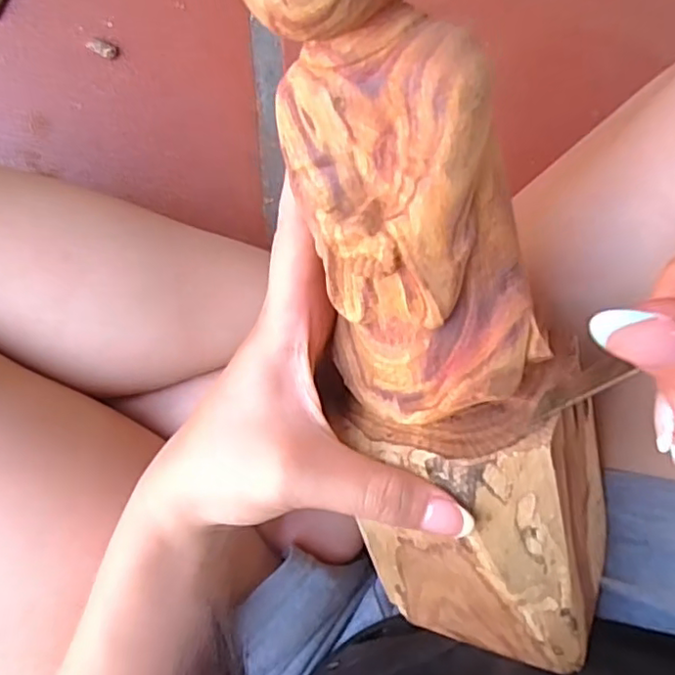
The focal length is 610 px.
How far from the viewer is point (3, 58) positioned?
0.36 metres

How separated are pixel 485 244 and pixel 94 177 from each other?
280mm

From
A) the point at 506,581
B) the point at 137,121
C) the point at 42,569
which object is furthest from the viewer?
the point at 137,121

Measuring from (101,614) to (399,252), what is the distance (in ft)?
0.58

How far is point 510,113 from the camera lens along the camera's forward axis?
390 millimetres

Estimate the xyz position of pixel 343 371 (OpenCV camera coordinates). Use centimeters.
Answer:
(0.2, 1.3, 23.1)

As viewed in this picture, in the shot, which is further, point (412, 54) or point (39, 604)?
point (39, 604)

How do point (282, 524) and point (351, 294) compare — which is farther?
point (282, 524)

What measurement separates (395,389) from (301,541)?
4.92 inches

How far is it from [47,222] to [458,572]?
0.23m

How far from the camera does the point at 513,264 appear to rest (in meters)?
0.20

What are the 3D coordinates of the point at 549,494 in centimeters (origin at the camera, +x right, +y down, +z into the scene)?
(6.9, 5.2, 20.6)

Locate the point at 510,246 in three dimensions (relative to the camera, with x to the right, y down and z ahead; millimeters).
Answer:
(55, -29, 197)

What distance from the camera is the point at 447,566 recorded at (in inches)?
9.20

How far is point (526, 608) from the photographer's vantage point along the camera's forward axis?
0.749 feet

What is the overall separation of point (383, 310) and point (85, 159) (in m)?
0.26

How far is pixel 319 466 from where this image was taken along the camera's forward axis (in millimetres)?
199

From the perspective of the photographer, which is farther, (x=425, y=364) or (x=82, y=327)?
(x=82, y=327)

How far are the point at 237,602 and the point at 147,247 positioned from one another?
16.5cm

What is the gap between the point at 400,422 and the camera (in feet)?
0.71

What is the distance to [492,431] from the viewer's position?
8.17 inches

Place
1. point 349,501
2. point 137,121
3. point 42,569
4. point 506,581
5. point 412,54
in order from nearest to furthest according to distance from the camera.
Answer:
point 412,54
point 349,501
point 506,581
point 42,569
point 137,121

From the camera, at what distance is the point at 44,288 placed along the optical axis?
26.5cm
